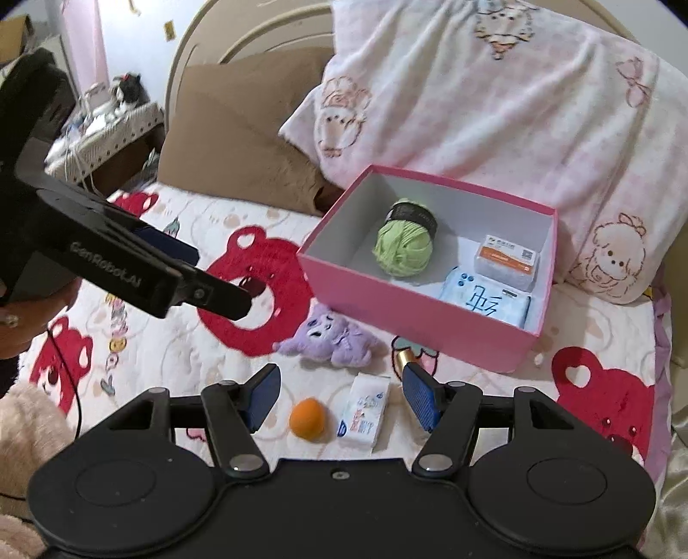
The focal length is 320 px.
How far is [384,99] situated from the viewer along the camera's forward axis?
0.40 metres

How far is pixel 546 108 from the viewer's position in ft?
0.96

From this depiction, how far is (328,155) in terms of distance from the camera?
49.5cm

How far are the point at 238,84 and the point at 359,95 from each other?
336mm

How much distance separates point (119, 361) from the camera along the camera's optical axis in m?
0.43

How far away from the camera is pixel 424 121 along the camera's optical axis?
15.71 inches

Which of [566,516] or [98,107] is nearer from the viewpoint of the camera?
[566,516]

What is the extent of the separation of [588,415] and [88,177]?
1723 mm

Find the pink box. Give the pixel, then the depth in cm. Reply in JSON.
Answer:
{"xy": [413, 320], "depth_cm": 35.4}

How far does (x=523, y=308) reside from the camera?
372mm

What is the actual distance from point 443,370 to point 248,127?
0.57m

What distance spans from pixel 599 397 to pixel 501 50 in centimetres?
45.7

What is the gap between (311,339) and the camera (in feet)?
1.25

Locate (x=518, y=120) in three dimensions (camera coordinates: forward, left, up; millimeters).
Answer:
(323, -233, 232)

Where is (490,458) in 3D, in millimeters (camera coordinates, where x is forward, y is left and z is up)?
(54, -30, -32)

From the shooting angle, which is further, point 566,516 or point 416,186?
point 416,186

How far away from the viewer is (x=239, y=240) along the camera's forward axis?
0.57m

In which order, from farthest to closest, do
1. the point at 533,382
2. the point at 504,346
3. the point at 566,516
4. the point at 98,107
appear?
the point at 98,107
the point at 533,382
the point at 504,346
the point at 566,516
